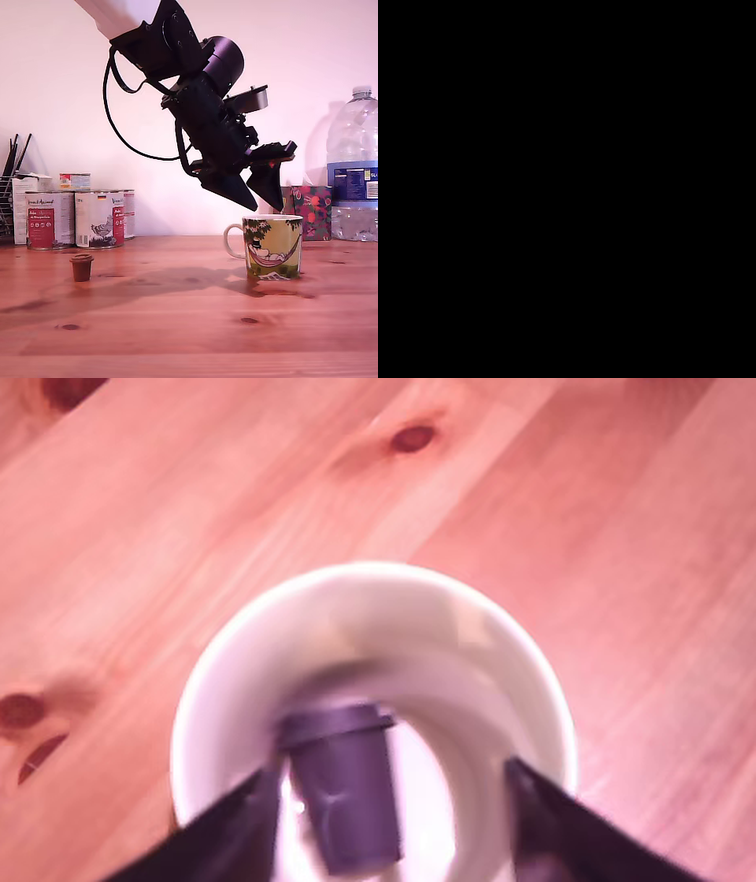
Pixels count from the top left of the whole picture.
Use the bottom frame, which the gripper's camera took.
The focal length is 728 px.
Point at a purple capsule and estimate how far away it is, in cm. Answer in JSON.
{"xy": [342, 783], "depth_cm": 20.2}
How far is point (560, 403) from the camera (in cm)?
28.3
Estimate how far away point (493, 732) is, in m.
0.187
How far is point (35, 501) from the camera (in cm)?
26.6
